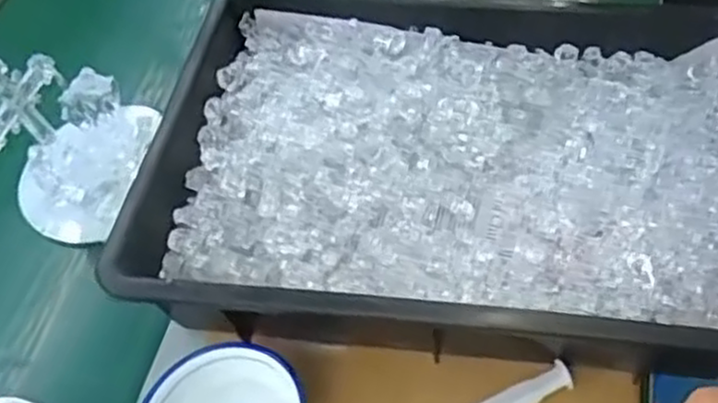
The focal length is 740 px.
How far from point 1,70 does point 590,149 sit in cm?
43.5

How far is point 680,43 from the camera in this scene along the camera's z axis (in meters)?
0.543

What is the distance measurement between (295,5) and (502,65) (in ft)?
0.576

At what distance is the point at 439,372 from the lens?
503 mm

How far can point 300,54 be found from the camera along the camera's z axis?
0.598 m

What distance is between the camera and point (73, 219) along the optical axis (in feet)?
2.088

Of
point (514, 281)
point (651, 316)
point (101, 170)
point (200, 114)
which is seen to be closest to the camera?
point (651, 316)

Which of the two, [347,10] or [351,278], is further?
[347,10]

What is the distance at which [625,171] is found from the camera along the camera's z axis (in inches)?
20.42

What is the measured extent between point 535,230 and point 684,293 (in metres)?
0.116

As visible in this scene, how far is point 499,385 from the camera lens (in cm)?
49.1

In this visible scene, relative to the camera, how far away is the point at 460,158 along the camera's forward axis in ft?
1.847

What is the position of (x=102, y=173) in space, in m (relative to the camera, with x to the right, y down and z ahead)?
(-0.200, -0.024, 0.634)

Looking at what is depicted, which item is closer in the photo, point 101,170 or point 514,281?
point 514,281

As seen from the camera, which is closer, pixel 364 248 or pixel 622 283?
pixel 622 283

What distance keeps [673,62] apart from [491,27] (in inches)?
5.80

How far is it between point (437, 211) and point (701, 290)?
196 mm

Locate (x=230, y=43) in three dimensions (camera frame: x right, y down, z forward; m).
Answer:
(-0.099, -0.127, 0.611)

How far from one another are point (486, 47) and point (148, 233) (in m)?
0.289

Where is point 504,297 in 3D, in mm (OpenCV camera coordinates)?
(102, 65, 499)

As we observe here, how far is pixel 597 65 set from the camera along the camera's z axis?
0.557 metres

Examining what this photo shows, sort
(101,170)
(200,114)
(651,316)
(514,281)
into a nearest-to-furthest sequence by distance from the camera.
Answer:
1. (651,316)
2. (514,281)
3. (200,114)
4. (101,170)

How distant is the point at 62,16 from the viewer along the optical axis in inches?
54.97
